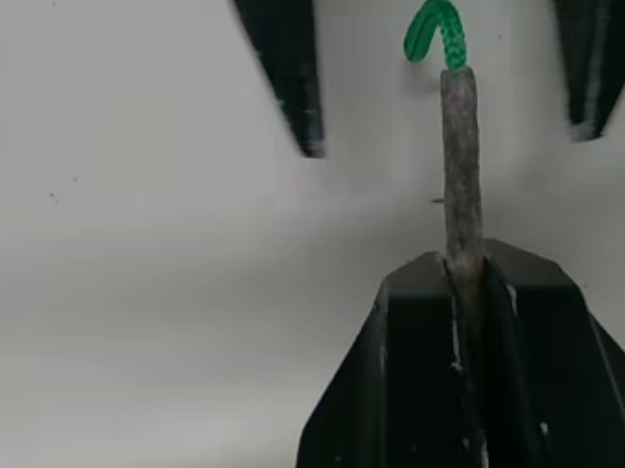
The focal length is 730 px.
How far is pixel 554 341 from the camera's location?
0.229 ft

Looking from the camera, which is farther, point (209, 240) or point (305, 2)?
point (209, 240)

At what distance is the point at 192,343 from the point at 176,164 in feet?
0.104

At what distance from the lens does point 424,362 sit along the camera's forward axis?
6.9 centimetres

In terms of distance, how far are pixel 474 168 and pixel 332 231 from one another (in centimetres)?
3.6

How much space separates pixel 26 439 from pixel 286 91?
0.082m

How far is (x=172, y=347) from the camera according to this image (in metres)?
0.130

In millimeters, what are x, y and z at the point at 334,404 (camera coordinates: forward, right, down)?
(71, 2, 17)

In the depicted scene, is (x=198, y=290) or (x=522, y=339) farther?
(x=198, y=290)

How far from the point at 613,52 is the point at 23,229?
0.339 ft

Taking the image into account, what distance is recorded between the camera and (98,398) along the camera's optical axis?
0.130 metres

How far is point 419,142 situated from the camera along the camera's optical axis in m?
0.127

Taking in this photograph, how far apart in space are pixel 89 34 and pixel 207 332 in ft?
0.194

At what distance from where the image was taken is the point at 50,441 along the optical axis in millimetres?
130

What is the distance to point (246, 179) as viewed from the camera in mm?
131

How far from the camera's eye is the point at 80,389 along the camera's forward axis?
5.15 inches

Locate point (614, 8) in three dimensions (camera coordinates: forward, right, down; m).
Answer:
(0.082, 0.036, -0.027)

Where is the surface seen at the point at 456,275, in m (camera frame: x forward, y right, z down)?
(0.089, 0.018, 0.005)

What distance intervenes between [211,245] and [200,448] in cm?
3.5

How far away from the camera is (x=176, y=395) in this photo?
5.06 inches
